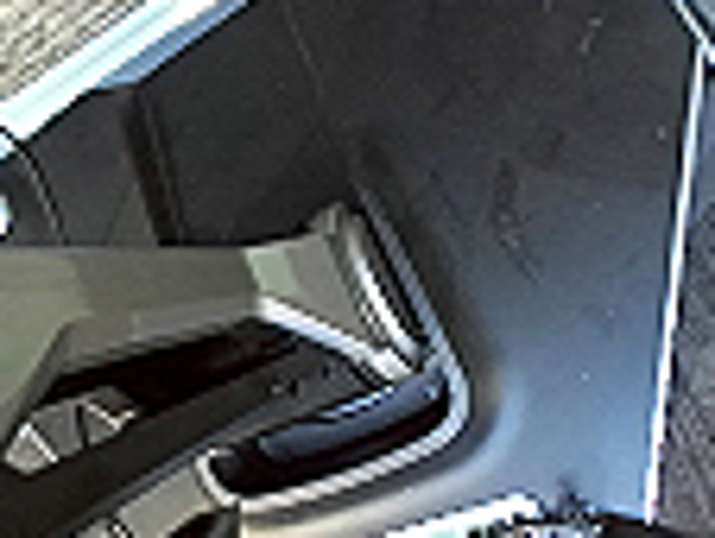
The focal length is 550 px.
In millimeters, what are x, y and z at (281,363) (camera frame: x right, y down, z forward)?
(-36, 45, 259)

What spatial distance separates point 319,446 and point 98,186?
0.317 m

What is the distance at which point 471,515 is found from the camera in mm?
379

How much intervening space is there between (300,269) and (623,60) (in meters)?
0.263

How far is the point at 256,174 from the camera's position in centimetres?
48.9

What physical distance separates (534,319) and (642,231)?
8.7 cm

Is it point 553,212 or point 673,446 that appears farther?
point 673,446

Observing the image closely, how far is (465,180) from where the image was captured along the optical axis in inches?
15.80

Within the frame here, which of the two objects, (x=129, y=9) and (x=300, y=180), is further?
(x=129, y=9)

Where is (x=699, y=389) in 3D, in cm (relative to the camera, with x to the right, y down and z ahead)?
(37.5, 13.3, 63.2)

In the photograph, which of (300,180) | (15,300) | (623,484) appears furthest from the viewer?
(300,180)

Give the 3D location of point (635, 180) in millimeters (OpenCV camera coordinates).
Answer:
(179, -57, 368)

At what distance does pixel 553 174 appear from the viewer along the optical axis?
1.258 ft

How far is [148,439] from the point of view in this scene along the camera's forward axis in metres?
0.168

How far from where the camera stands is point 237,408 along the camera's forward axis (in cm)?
21.4

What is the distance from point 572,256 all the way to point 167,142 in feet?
1.260

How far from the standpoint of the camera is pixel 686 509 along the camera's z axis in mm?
637

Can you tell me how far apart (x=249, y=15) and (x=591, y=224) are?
0.365 m

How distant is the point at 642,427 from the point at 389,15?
341mm

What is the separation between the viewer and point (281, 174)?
479 mm

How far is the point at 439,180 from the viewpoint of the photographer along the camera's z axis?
1.335 ft

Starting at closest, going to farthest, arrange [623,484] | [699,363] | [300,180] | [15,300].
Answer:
[15,300]
[623,484]
[300,180]
[699,363]

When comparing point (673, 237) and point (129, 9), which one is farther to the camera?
point (129, 9)
